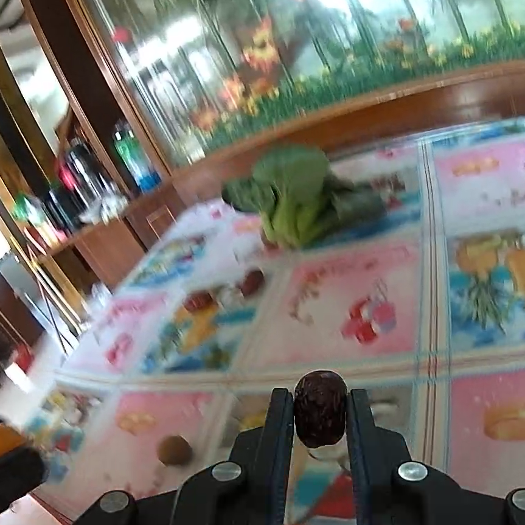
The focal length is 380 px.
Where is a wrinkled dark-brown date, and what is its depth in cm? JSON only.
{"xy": [321, 392], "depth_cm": 11.9}
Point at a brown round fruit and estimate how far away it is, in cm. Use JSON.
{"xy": [172, 449], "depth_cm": 21.4}
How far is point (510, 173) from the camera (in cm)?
32.8
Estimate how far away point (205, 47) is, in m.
1.028
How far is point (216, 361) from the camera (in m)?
0.291
